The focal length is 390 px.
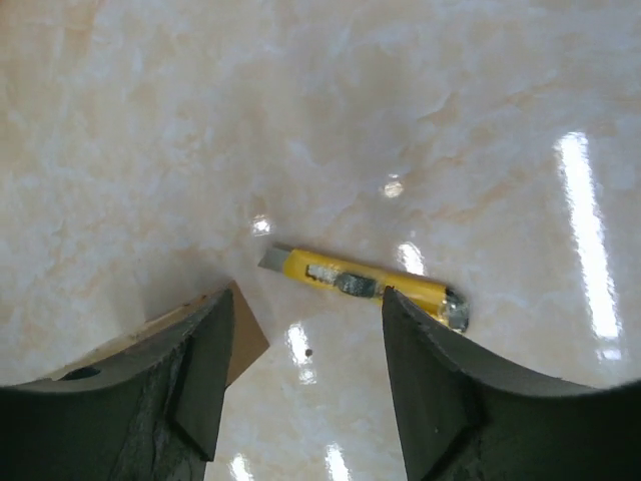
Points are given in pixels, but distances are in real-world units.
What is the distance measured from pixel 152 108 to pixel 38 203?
17.0 cm

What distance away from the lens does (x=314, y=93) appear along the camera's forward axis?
0.26 metres

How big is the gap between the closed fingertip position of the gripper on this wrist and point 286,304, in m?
0.15

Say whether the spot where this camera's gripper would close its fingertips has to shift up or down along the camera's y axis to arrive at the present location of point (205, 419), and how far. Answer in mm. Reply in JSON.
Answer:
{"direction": "down", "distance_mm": 28}

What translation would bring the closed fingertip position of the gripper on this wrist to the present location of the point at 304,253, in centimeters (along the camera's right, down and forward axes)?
(-0.7, -1.4, 12.6)

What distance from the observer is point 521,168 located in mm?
223

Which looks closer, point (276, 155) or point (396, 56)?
point (396, 56)

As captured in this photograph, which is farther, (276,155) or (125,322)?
(125,322)

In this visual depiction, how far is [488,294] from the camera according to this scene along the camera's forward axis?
9.60 inches

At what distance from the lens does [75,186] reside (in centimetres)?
34.9

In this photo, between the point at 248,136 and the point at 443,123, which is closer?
the point at 443,123

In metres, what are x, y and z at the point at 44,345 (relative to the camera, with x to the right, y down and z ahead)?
(-0.296, 0.109, 0.416)

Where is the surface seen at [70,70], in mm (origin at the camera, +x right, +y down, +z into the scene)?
(-208, -144, 322)

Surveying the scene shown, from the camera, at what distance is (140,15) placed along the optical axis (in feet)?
0.94

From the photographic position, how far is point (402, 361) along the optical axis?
0.11m

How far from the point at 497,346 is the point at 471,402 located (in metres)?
0.21

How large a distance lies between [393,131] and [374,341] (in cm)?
14.3

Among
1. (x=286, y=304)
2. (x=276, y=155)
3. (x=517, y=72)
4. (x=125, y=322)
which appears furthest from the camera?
(x=125, y=322)

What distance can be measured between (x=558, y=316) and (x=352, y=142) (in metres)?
0.16

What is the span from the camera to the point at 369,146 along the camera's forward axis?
9.85 inches

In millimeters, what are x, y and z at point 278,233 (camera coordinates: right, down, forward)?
(-30, -7, 286)

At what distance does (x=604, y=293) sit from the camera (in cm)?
22.1

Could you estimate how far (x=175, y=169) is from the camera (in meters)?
0.31

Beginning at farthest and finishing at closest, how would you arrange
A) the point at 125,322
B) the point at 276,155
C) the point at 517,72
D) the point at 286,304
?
the point at 125,322
the point at 286,304
the point at 276,155
the point at 517,72

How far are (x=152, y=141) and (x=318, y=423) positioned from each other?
259 millimetres

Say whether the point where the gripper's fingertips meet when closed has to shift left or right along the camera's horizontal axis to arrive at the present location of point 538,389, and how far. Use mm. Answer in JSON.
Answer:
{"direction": "right", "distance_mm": 38}

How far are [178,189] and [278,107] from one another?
10.7 cm
